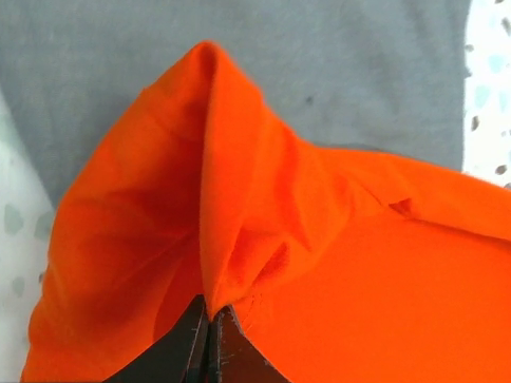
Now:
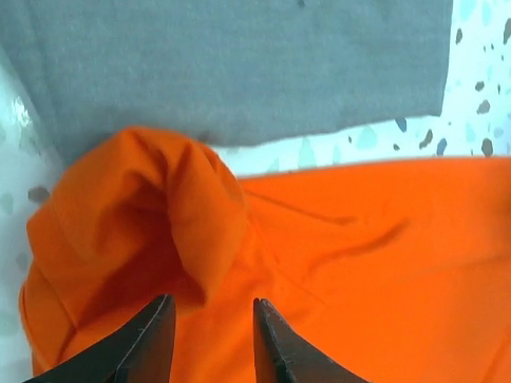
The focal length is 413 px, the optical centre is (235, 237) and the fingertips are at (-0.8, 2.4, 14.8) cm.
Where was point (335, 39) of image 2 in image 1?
[344, 132]
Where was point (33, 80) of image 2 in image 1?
[49, 177]
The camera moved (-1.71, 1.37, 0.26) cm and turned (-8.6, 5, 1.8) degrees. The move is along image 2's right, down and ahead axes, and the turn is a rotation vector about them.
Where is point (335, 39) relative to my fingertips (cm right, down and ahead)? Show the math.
Match in image 1: (344, 132)
Lens distortion: small
Corrected for the turn = (344, 132) rotated by (8.6, -5, -1.8) degrees = (306, 63)
Shift in x = 306 − 335 = -29 px
Pixels from centre = 306 − 235 = 71 px
Depth = (focal length × move right − pixels from centre × move ahead) / shift = (413 × (-1.71) − 71 × 0.26) / (-29) = (-706.23 − 18.46) / (-29) = -724.69 / (-29) = 25.0 cm
Right of the camera = (x − centre x) × depth / focal length = (335 − 235) × 25.0 / 413 = 6.1 cm
Down from the camera = (y − centre y) × depth / focal length = (39 − 237) × 25.0 / 413 = -12.0 cm
From the fingertips = (right, down, depth) − fingertips = (6.1, -12.0, 25.0) − (-0.8, 2.4, 14.8) = (6.9, -14.4, 10.2) cm
Would the fingertips close on that exact spot? no
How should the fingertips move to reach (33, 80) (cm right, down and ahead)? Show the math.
Match in image 1: (49, 177)
Lens distortion: small
Corrected for the turn = (49, 177) rotated by (8.6, -5, -1.8) degrees = (-7, 114)
Shift in x = -7 − 33 = -40 px
Pixels from centre = -7 − 235 = -242 px
Depth = (focal length × move right − pixels from centre × move ahead) / shift = (413 × (-1.71) − (-242) × 0.26) / (-40) = (-706.23 − (-62.92)) / (-40) = -643.31 / (-40) = 16.1 cm
Right of the camera = (x − centre x) × depth / focal length = (33 − 235) × 16.1 / 413 = -7.9 cm
Down from the camera = (y − centre y) × depth / focal length = (80 − 237) × 16.1 / 413 = -6.1 cm
From the fingertips = (right, down, depth) − fingertips = (-7.9, -6.1, 16.1) − (-0.8, 2.4, 14.8) = (-7.1, -8.5, 1.3) cm
Would the fingertips close on that exact spot? no
